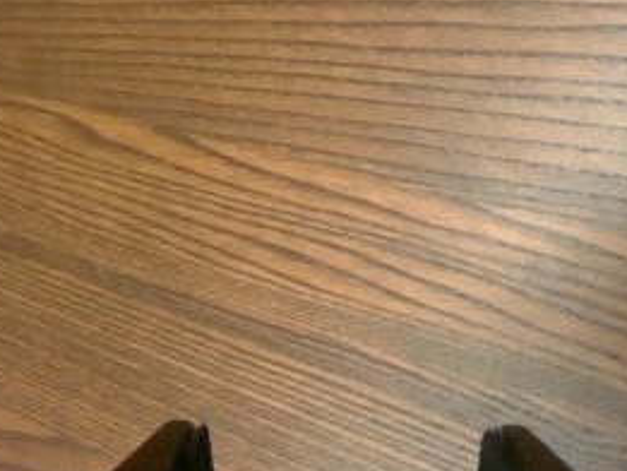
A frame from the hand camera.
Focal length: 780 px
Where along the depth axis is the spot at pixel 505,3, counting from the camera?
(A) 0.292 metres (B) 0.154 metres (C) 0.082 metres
(A) 0.292 metres
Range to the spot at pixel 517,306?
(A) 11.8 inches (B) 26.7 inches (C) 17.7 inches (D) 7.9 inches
(A) 11.8 inches
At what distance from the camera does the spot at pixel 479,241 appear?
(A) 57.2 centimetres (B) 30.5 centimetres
(B) 30.5 centimetres
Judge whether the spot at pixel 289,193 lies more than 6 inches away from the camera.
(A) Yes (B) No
(A) Yes
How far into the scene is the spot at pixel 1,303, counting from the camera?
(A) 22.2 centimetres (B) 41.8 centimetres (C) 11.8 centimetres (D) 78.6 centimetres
(B) 41.8 centimetres
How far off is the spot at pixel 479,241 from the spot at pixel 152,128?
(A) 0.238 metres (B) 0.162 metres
(B) 0.162 metres
